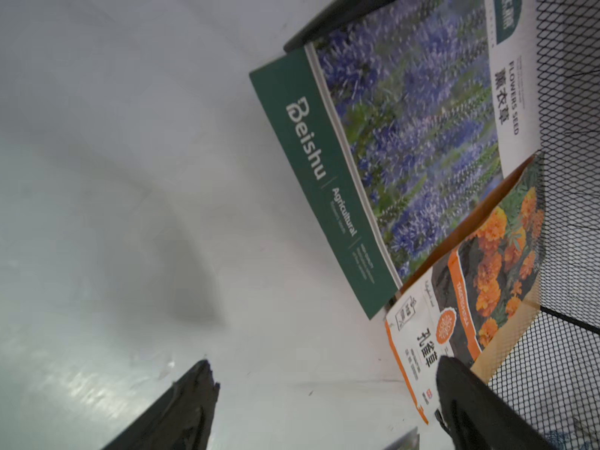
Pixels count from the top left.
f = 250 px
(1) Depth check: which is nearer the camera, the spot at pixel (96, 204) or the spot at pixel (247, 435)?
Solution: spot at pixel (96, 204)
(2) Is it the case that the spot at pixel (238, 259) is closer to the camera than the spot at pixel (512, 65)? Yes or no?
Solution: yes
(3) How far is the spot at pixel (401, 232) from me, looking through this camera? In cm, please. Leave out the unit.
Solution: 13.3
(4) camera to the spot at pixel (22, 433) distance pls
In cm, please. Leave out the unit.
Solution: 9.0
